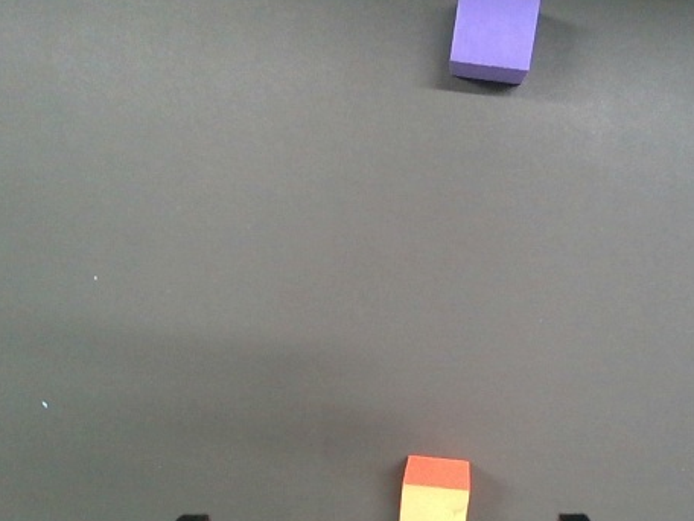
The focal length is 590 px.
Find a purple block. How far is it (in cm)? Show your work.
Position in the image: (496, 12)
Edges: (456, 24), (534, 36)
Size in the image = √((534 - 456)² + (36 - 24)²) = 79 px
Real size ≈ 6.0 cm
Depth = focal length · real size / size in the image = 590 · 6.0 / 79 = 44.8 cm
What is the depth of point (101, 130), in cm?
53.7
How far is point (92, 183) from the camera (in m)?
0.548
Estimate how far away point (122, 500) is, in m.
0.616
